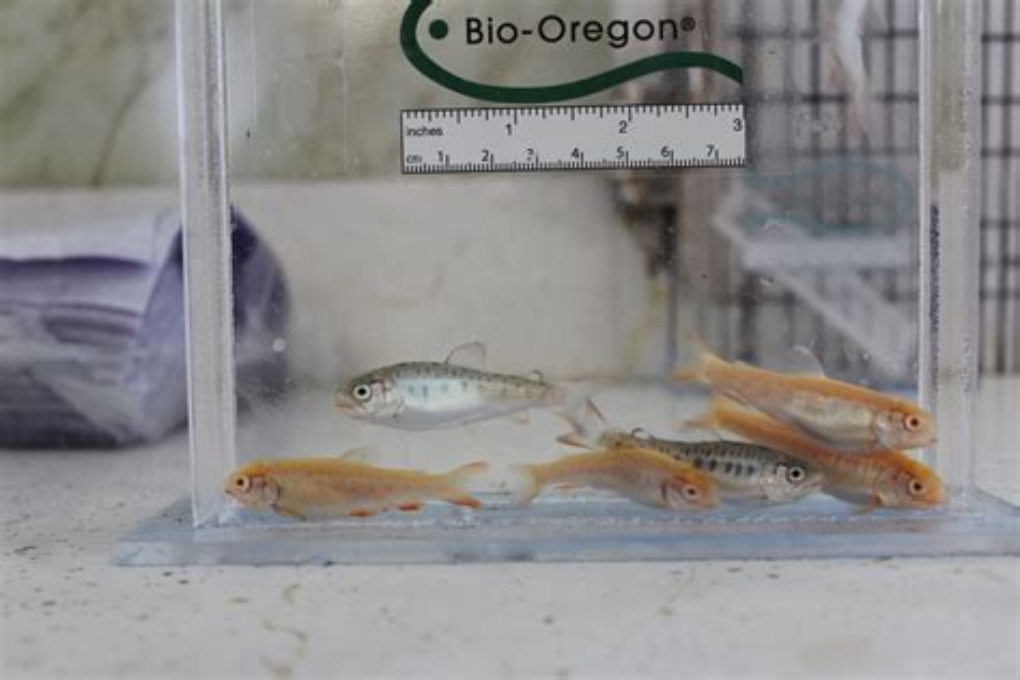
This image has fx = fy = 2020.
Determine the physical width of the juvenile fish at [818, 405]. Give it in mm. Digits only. 14
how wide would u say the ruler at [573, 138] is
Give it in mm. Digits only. 14
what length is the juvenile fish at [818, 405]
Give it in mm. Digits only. 58
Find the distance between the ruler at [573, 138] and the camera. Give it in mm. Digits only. 461
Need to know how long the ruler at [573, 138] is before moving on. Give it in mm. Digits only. 79
